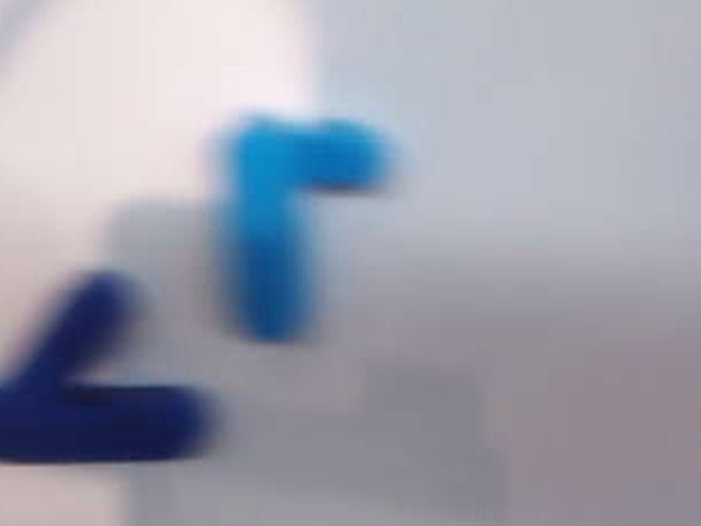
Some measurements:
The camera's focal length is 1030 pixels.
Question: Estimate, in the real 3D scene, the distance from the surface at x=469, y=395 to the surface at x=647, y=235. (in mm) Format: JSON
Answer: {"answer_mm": 26}

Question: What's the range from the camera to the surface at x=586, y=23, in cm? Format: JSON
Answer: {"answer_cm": 9.8}

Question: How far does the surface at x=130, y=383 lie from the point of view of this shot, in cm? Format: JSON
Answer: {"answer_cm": 12.3}

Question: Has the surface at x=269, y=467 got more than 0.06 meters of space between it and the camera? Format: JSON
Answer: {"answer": true}

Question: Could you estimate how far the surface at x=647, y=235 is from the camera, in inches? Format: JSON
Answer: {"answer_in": 4.1}

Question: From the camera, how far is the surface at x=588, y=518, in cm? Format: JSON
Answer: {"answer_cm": 11.7}

